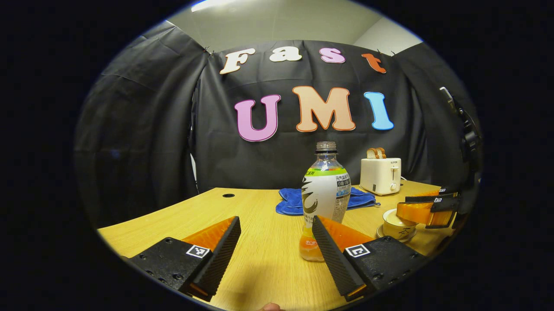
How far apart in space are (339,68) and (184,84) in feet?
3.573

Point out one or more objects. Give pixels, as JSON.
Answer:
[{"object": "wooden table", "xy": [259, 263]}, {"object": "clear water bottle", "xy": [325, 194]}, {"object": "teacup", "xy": [396, 224]}]

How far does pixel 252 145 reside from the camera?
749mm

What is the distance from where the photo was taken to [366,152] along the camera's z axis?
0.664 m

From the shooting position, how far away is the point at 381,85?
62.2 cm

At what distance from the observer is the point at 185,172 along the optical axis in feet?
2.368

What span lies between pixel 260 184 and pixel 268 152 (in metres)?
0.203

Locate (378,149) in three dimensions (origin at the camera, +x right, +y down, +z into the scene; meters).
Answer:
(0.449, -0.044, 0.493)

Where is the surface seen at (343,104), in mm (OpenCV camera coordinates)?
(385, -356, 687)

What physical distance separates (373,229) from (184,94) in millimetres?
1170

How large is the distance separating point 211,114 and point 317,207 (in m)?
0.845

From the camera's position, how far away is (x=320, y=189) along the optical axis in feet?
0.518

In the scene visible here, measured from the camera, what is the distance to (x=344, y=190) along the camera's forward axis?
0.507ft

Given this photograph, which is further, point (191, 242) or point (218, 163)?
point (218, 163)

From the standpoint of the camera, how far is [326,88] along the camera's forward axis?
0.691 metres

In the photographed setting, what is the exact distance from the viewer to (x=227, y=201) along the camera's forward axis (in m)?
0.521

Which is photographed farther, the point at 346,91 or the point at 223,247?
the point at 346,91

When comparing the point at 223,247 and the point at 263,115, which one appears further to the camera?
the point at 263,115
